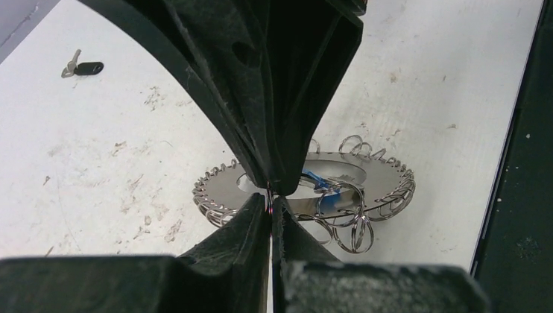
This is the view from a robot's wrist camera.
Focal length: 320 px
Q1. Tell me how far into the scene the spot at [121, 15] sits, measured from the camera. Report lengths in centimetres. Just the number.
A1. 9.4

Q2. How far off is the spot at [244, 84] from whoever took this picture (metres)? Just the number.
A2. 0.101

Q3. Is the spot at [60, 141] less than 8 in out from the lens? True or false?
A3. false

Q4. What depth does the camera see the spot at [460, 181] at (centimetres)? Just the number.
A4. 23.7

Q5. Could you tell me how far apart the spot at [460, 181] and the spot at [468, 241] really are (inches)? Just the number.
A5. 1.8

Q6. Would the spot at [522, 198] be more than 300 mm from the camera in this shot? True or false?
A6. false

